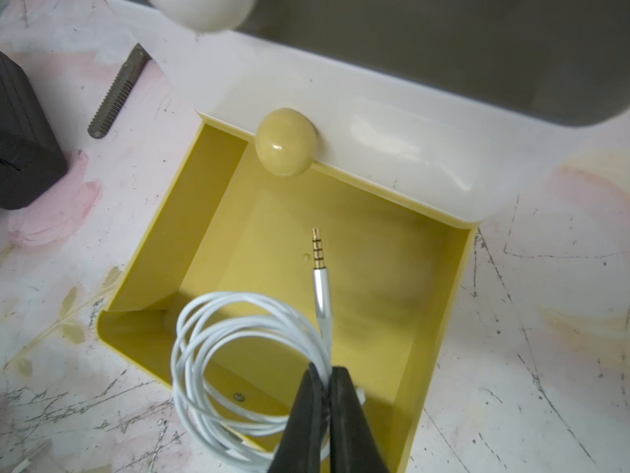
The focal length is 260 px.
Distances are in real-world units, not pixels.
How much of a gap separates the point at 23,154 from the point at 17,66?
166mm

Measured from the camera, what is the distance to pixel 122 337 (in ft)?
0.598

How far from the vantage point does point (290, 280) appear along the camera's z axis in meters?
0.214

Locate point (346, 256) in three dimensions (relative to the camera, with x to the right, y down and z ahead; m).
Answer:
(0.025, 0.015, 0.210)

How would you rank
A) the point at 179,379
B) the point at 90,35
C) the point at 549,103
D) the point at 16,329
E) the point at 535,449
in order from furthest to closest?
the point at 90,35 → the point at 16,329 → the point at 535,449 → the point at 179,379 → the point at 549,103

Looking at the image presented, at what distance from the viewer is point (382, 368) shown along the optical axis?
0.187 metres

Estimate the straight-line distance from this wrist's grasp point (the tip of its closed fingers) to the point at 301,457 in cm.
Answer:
3.7

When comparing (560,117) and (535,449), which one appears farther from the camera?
(535,449)

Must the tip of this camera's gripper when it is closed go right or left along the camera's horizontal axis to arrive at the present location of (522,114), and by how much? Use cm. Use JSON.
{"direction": "right", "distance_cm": 5.0}

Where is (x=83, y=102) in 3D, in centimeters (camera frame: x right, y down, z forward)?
(-27.0, -14.6, 31.3)

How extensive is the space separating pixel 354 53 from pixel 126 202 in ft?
0.911

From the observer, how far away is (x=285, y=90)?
0.106 m

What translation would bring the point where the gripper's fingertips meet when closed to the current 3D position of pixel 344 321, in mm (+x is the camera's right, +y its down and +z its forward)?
(19, 11, 104)

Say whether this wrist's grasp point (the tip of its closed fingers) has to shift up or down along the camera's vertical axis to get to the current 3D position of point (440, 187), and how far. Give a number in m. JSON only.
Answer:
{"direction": "up", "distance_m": 0.069}

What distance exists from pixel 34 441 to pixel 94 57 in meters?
0.378

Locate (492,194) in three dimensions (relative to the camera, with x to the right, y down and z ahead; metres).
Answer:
(0.070, -0.016, 0.101)

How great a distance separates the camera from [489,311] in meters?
0.186

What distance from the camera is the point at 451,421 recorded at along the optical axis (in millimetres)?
175

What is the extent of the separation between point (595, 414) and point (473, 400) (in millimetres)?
71

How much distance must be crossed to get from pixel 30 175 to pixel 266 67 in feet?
1.006

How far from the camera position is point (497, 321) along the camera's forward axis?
0.184m

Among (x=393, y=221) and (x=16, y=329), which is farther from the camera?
(x=16, y=329)

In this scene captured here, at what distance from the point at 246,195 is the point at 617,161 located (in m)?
0.296

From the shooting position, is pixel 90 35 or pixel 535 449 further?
pixel 90 35

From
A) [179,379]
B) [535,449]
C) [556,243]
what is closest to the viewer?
[179,379]

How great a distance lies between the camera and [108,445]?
21.3 centimetres

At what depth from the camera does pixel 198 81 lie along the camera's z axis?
137mm
